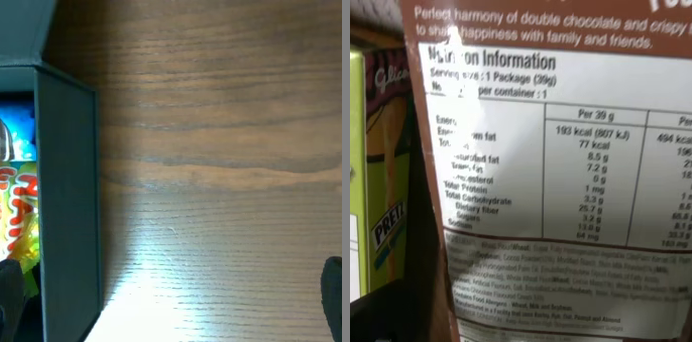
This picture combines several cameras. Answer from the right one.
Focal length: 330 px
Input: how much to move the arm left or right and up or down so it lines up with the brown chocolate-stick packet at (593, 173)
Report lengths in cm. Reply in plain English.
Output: Centering the claw on the brown chocolate-stick packet at (593, 173) means moving it 0.7 cm to the right and 4.1 cm up.
